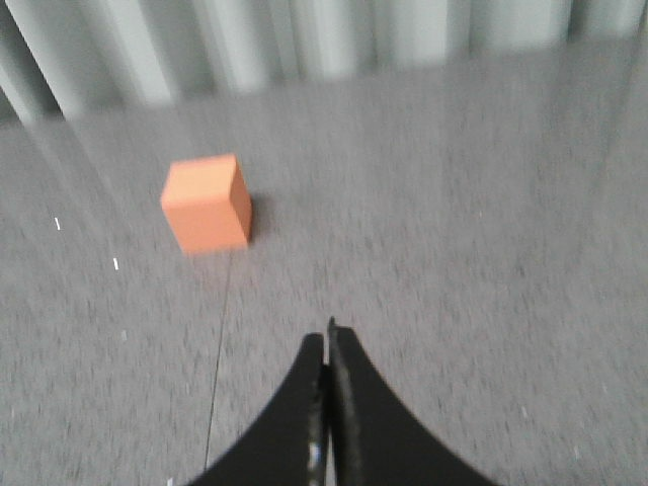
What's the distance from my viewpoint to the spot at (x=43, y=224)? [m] 0.525 m
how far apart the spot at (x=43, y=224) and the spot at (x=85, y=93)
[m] 0.272 m
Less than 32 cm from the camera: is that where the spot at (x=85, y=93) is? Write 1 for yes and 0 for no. 0
